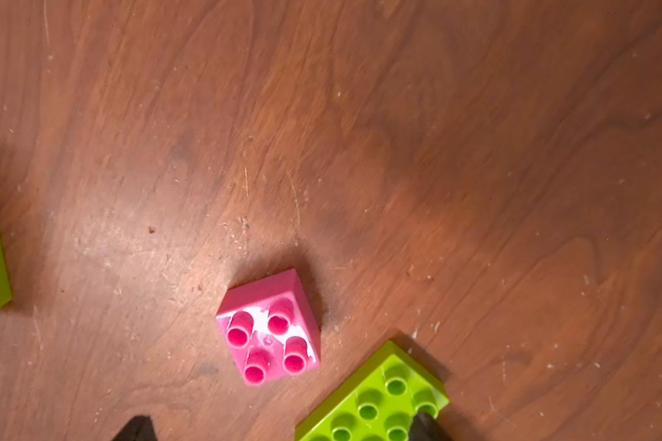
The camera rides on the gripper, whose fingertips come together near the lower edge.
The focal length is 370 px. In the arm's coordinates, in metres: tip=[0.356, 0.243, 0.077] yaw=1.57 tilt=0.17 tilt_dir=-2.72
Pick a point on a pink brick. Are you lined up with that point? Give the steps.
Pink brick: pixel (266, 321)
Going straight down, the gripper lands at: (298, 337)
Error right in the image ≈ -0.012 m
Error up in the image ≈ 0.004 m
Image right, in the arm's axes = (cos(yaw), sin(yaw)) = (cos(1.57), sin(1.57)) = (0.001, 1.000)
Image up, in the arm's axes = (-sin(yaw), cos(yaw)) = (-1.000, 0.001)
Move = error right · image right + error up · image up = -0.012 · (0.001, 1.000) + 0.004 · (-1.000, 0.001) = (-0.004, -0.012) m
Target = tip + move = (0.356, 0.243) + (-0.004, -0.012) = (0.352, 0.231) m
Distance to move = √((-0.004)² + (-0.012)²) = 0.013 m
Lined up (within 0.02 m)? 0.013 < 0.02, so yes
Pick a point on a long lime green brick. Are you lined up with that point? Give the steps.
Long lime green brick: pixel (358, 424)
Going straight down, the gripper lands at: (298, 337)
Error right in the image ≈ 0.026 m
Error up in the image ≈ -0.047 m
Image right, in the arm's axes = (cos(yaw), sin(yaw)) = (cos(1.57), sin(1.57)) = (0.001, 1.000)
Image up, in the arm's axes = (-sin(yaw), cos(yaw)) = (-1.000, 0.001)
Move = error right · image right + error up · image up = 0.026 · (0.001, 1.000) + (-0.047) · (-1.000, 0.001) = (0.047, 0.026) m
Target = tip + move = (0.356, 0.243) + (0.047, 0.026) = (0.403, 0.269) m
Distance to move = √(0.047² + 0.026²) = 0.054 m
Lined up (within 0.02 m)? 0.054 ≥ 0.02, so no
